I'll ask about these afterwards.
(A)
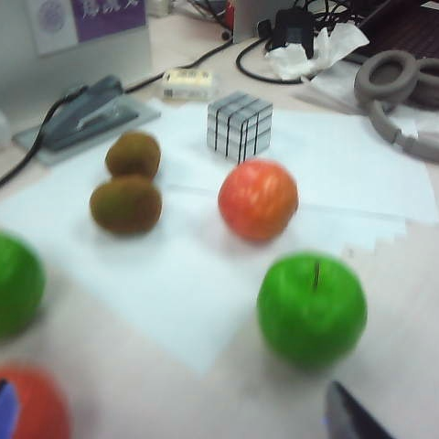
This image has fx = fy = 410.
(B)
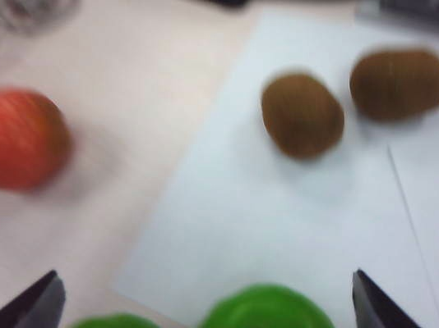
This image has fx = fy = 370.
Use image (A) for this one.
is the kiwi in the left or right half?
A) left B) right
A
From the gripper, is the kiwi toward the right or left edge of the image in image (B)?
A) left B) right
B
